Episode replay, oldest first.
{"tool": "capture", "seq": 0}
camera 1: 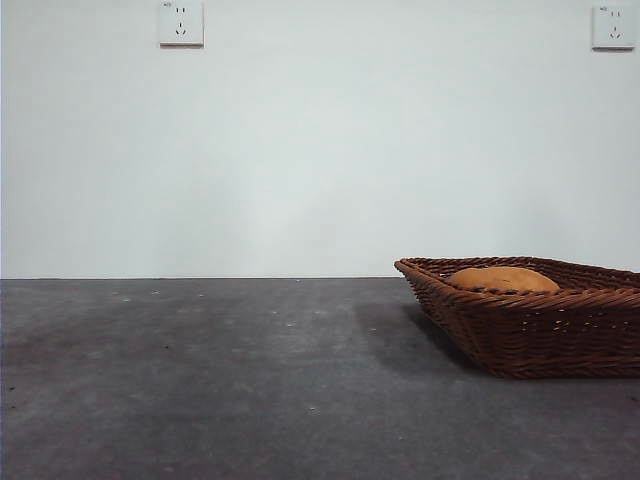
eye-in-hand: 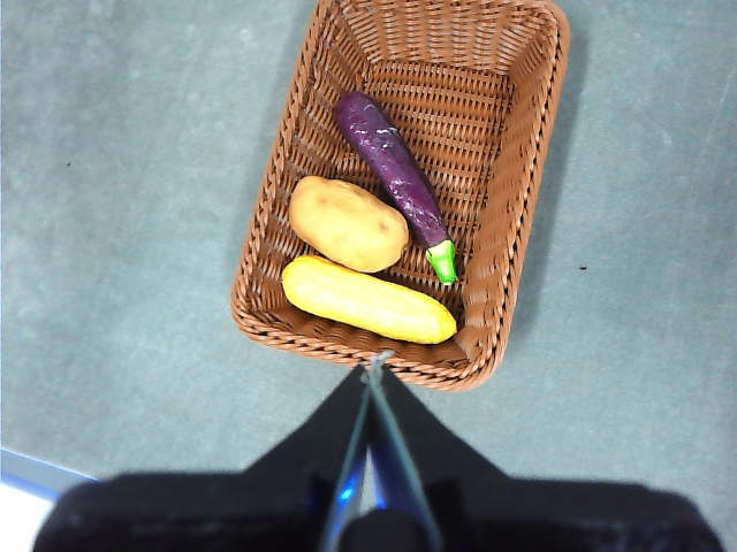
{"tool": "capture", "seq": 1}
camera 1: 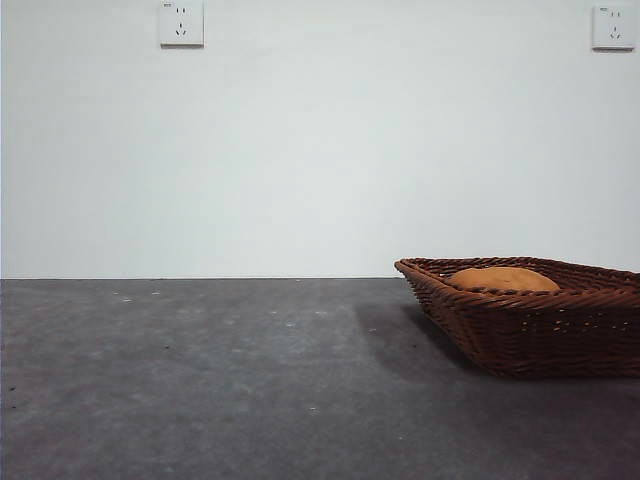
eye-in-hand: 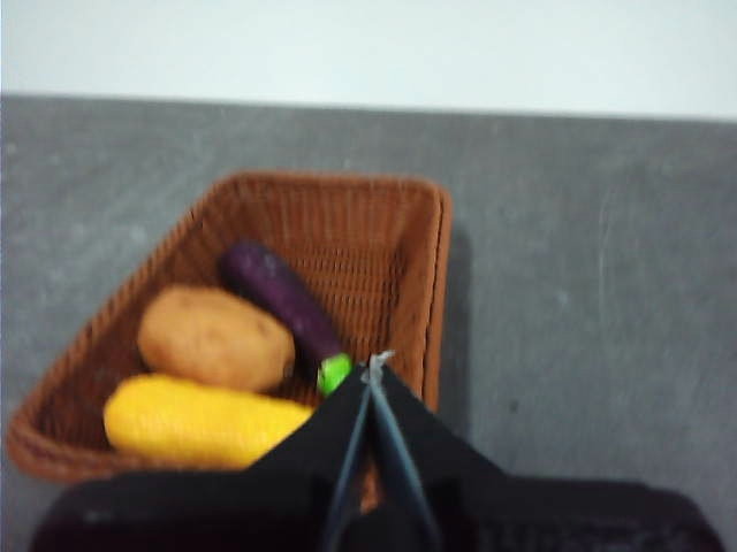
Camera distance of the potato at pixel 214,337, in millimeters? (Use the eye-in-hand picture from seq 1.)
275
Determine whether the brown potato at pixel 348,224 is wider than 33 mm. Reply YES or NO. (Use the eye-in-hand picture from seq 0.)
YES
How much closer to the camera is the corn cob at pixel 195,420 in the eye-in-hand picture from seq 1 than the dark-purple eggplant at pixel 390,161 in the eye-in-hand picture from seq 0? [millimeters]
131
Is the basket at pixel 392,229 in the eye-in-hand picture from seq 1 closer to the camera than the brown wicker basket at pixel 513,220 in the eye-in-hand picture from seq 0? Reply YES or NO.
NO
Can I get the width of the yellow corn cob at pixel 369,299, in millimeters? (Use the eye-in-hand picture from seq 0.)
38
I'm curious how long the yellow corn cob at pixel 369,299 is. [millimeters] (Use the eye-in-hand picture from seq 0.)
132
